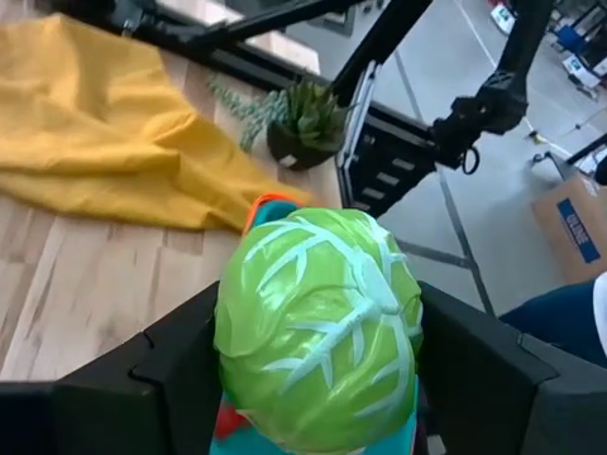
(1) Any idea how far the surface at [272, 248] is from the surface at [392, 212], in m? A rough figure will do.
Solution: 2.12 m.
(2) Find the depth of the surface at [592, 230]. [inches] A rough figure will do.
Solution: 108 in.
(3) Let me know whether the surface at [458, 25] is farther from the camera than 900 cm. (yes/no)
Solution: No.
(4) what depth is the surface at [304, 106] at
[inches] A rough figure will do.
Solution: 19 in.
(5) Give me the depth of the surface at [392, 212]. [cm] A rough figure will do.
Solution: 215 cm.
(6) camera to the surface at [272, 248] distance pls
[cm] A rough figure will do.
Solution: 8 cm.
